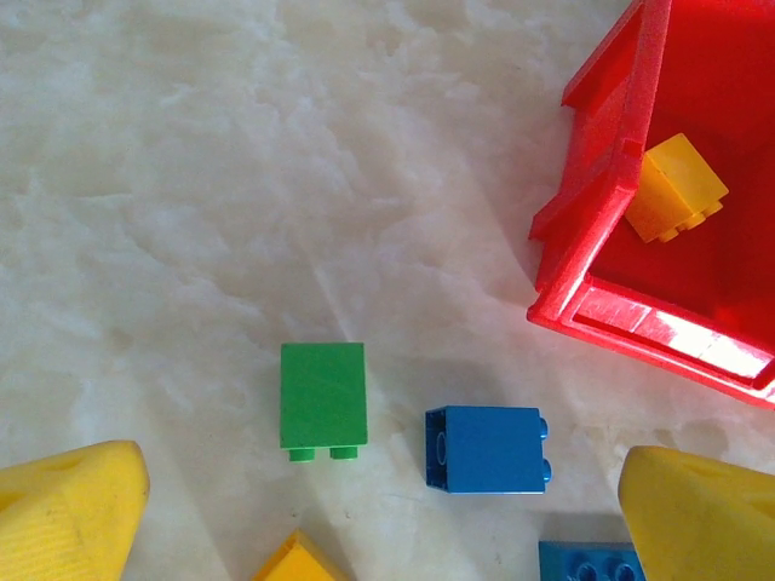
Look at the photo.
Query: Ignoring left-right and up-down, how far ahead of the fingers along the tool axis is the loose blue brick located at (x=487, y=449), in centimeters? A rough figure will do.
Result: Around 7 centimeters
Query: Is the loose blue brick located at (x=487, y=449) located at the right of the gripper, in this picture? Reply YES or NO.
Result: YES
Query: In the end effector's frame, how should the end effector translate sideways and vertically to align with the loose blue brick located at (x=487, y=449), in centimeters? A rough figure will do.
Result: Right by 4 centimeters, down by 6 centimeters
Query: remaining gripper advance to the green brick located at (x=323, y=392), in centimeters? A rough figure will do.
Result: Around 7 centimeters
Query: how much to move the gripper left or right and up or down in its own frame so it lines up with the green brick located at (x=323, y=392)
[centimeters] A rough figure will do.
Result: Left by 2 centimeters, down by 4 centimeters
